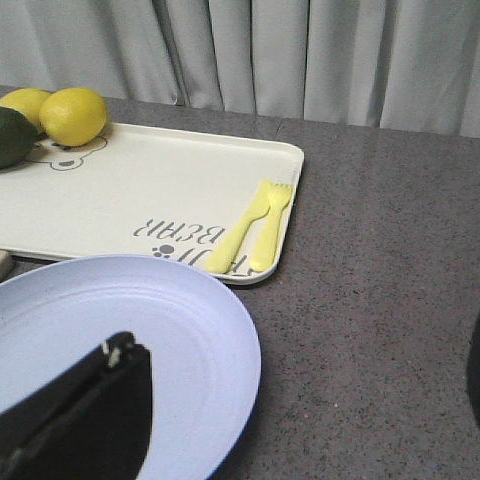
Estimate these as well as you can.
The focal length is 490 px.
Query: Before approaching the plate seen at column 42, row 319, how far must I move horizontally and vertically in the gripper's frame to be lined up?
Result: left by 199 mm, down by 128 mm
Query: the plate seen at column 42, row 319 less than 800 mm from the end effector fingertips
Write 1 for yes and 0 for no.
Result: 1
